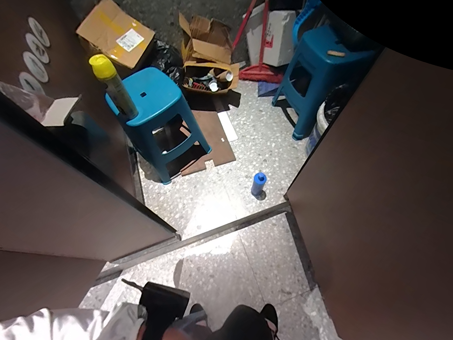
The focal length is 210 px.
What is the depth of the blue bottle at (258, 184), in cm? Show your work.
Endpoints: (261, 172), (255, 196)
True span: about 12.9 cm
Span in the image = sqrt((261 - 255)^2 + (196 - 172)^2) = 25 px
Depth = focal length * true span / span in the image = 210 * 12.9 / 25 = 108.4 cm
